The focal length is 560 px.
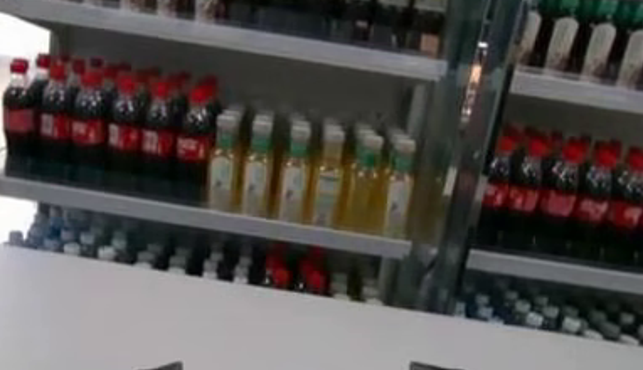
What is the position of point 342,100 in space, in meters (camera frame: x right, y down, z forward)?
(0.049, -0.214, 1.463)

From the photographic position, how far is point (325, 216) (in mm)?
1156

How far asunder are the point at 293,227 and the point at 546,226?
528 mm

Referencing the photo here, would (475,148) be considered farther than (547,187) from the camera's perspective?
No

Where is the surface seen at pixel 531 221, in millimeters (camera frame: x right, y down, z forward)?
(432, 78, 1199)

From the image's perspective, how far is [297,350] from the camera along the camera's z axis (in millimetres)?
489

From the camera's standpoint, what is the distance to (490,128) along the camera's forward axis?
1017mm

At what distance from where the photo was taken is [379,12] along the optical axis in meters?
1.14

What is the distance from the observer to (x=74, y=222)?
130.0cm

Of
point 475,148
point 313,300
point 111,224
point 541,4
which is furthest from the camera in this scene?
point 111,224

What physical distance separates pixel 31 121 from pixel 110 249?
0.30 meters

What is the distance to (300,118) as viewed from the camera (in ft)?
4.08

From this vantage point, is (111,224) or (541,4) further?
(111,224)

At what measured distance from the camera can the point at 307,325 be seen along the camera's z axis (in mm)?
540

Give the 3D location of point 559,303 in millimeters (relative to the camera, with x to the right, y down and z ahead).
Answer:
(574, 291, 1385)

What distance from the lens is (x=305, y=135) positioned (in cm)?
113.9

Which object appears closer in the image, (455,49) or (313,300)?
(313,300)

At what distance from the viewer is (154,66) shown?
4.580 ft

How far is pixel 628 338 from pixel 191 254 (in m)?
0.99

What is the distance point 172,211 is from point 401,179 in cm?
47.1

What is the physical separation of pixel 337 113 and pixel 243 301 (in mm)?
962

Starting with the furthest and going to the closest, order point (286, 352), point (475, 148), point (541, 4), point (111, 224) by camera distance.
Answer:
1. point (111, 224)
2. point (541, 4)
3. point (475, 148)
4. point (286, 352)

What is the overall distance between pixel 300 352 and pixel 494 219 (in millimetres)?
803
